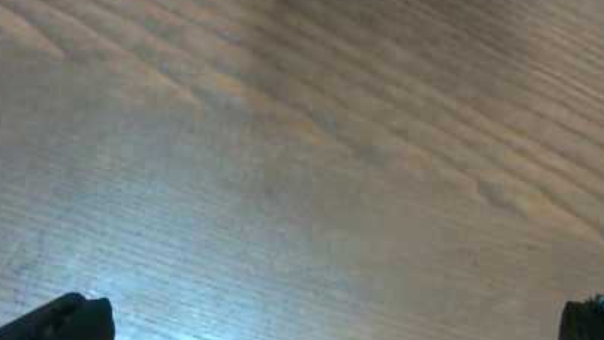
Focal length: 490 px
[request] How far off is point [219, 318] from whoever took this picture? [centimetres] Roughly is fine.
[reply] 27 cm
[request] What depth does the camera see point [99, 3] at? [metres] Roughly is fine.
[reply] 0.26 m
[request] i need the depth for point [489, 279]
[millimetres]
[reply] 293 mm
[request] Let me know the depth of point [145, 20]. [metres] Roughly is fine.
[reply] 0.26 m
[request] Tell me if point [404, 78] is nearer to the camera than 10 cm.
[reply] No
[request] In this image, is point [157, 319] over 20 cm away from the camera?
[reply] Yes
